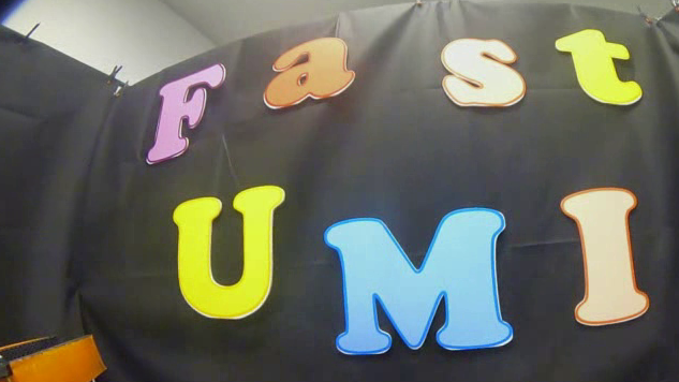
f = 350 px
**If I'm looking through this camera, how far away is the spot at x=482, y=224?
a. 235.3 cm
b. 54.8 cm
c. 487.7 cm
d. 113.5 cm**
b

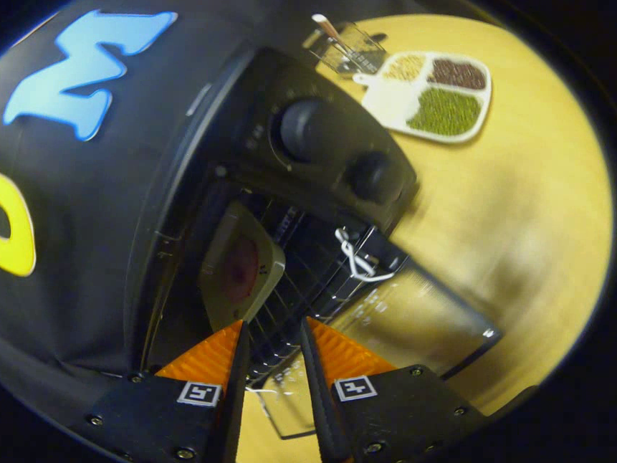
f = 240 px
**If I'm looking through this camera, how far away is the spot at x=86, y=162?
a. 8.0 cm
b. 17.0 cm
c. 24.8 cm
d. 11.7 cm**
c

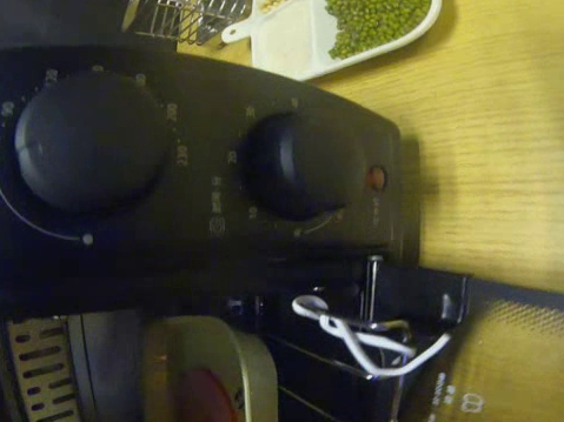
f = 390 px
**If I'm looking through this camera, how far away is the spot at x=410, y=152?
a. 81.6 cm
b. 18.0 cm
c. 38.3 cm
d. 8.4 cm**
b

